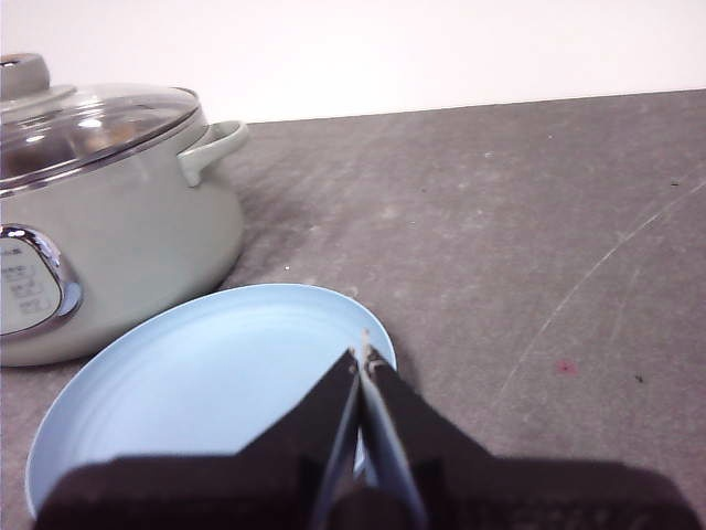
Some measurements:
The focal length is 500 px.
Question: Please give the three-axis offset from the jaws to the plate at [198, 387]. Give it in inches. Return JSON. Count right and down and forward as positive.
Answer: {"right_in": -4.0, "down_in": 4.4, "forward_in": 5.8}

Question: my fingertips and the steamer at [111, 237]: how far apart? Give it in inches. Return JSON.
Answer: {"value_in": 9.6}

